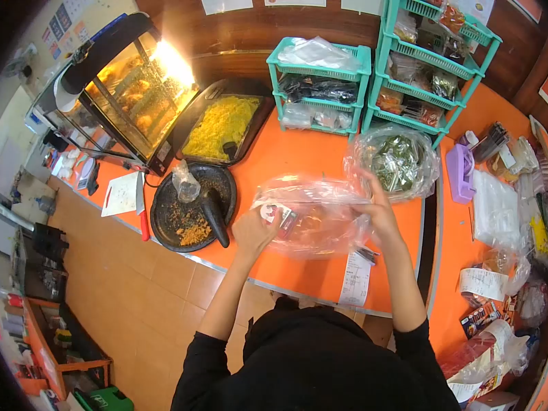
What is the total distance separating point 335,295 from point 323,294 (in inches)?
1.51

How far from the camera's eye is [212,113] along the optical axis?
837 millimetres

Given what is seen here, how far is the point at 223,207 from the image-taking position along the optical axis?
0.68 metres

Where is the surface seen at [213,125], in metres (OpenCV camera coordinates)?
(-0.252, -0.329, 0.802)

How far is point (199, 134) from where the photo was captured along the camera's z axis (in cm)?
80.4

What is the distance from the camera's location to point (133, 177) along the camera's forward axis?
860 millimetres

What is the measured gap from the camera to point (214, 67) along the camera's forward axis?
31.52 inches

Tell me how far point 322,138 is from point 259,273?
556 millimetres

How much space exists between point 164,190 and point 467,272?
1068 mm

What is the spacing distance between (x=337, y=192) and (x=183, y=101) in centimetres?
84.4

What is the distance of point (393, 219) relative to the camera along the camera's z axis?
327mm

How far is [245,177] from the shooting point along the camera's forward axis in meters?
0.77

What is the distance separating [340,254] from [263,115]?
628mm

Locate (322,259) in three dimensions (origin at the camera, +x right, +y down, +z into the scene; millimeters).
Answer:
(144, 163, 611)

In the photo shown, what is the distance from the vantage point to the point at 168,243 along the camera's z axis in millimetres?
645

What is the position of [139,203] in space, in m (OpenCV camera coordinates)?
(-0.600, -0.013, 0.800)

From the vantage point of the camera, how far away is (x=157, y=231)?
65.8cm
